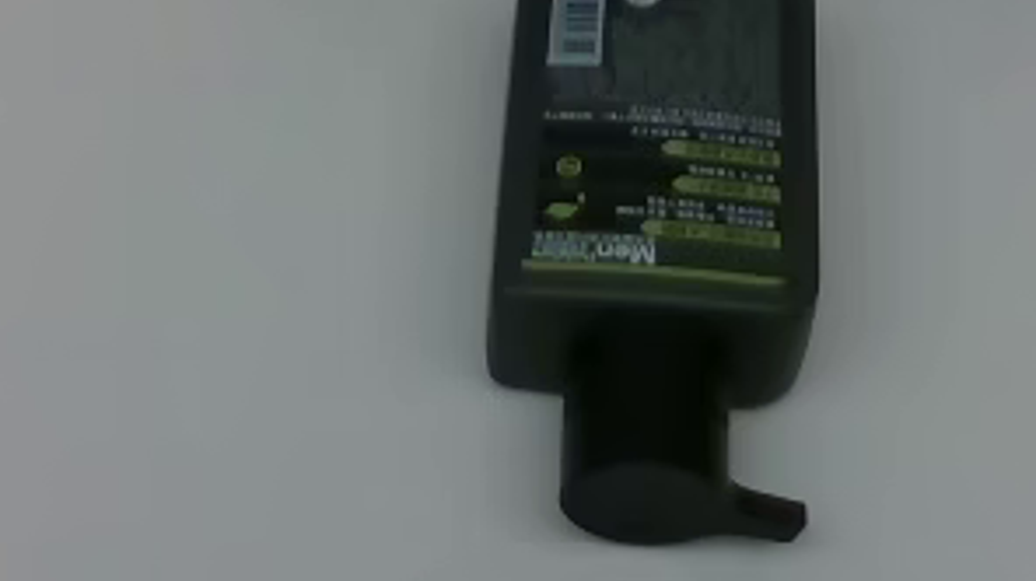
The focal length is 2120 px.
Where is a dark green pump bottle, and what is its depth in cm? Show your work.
Pixel: (656, 166)
Edge pixels: (495, 228), (816, 243)
Apparent size = √((816 - 495)² + (243 - 228)²) = 321 px
True size ≈ 6.3 cm
Depth = focal length × true size / apparent size = 2120 × 6.3 / 321 = 41.6 cm
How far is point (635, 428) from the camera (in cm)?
39.1
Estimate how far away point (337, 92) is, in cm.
47.1
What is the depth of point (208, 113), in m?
0.465
